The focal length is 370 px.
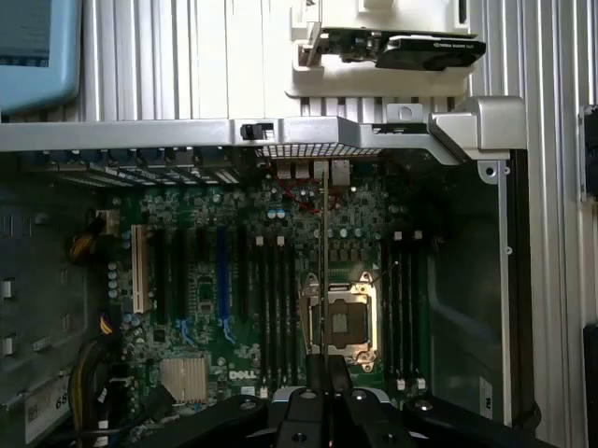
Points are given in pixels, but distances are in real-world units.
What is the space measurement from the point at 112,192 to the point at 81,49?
0.160 metres

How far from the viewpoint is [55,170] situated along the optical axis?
0.260 m

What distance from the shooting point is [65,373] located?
1.010ft

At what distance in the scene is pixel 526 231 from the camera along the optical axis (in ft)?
0.749

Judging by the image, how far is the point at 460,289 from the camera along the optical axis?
0.310 metres

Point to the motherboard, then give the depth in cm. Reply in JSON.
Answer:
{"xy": [234, 355], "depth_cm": 37.3}

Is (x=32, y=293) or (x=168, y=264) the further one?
(x=168, y=264)

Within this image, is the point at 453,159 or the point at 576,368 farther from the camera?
the point at 576,368

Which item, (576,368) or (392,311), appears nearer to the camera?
(392,311)

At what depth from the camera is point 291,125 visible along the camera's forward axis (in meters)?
0.224

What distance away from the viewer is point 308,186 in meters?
0.376

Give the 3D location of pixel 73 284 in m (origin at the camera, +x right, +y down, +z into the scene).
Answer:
(-0.199, 0.050, 0.323)

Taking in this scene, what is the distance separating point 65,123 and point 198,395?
277 millimetres

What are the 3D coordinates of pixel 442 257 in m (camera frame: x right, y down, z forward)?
(0.138, 0.028, 0.351)

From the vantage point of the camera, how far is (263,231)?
37.5cm

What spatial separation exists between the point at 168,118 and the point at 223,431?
0.361 metres

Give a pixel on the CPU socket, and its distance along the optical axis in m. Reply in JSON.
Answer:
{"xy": [337, 317], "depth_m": 0.375}

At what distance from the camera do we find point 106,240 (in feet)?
1.198

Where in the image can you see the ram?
[324,271]

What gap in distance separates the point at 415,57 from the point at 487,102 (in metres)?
0.132
